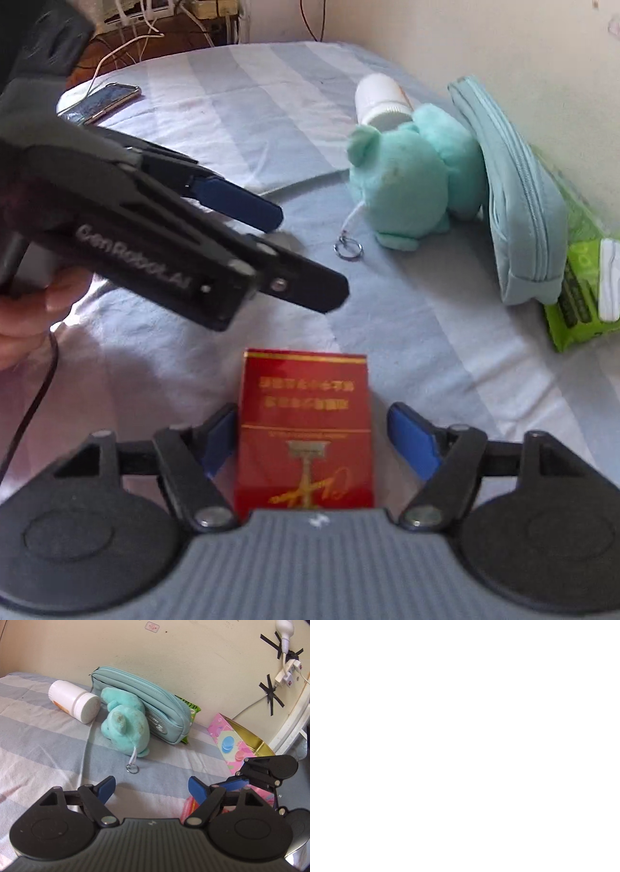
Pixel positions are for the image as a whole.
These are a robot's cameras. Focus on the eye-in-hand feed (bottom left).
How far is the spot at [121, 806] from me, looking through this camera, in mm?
137 mm
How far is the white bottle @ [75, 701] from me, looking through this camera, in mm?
186 mm
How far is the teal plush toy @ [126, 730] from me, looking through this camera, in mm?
159 mm
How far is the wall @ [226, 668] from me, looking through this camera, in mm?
332 mm
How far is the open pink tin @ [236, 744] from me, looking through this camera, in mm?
288 mm
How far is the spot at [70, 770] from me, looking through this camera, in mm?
141 mm
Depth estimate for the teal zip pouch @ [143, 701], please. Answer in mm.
215 mm
